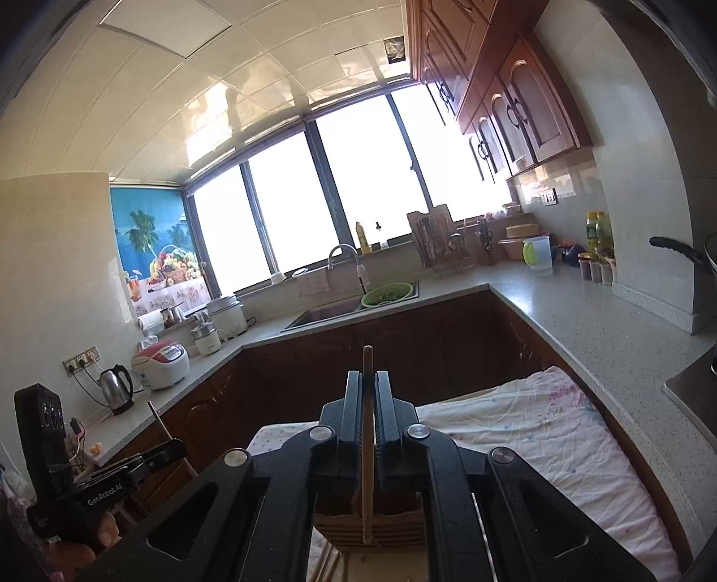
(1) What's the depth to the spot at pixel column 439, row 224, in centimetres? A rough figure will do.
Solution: about 151 centimetres
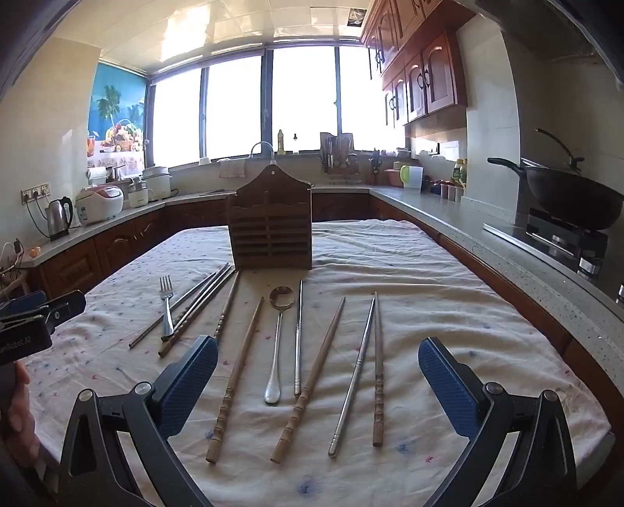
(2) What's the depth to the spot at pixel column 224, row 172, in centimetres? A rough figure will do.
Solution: about 185 centimetres
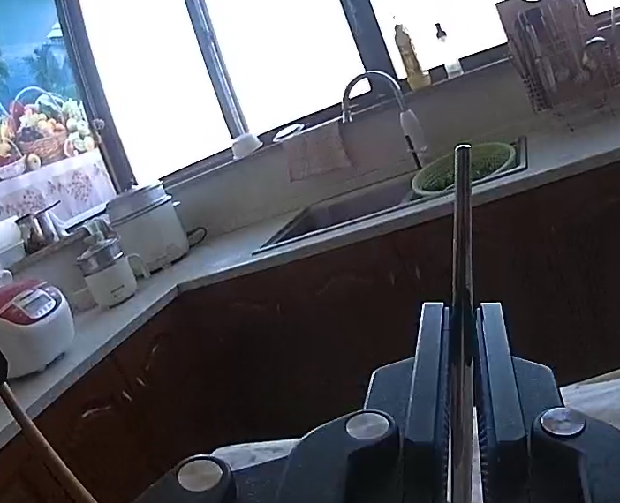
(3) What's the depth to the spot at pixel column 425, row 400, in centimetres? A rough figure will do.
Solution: about 9 centimetres
